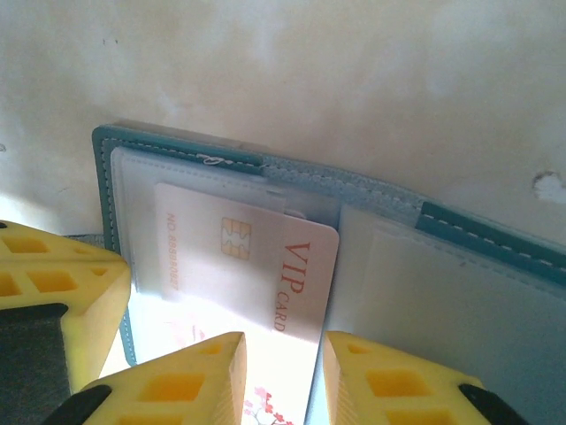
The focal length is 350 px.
Operator: Would a robot that believes the white credit card at (248, 269) is further right than the wallet in this view be mistaken? Answer in JSON.
Robot: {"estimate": "yes"}
Operator: Suppose someone pokes the wallet so it slides left in the picture; does it go away from the centre or toward the centre of the frame? Answer in JSON.
Robot: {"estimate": "toward the centre"}
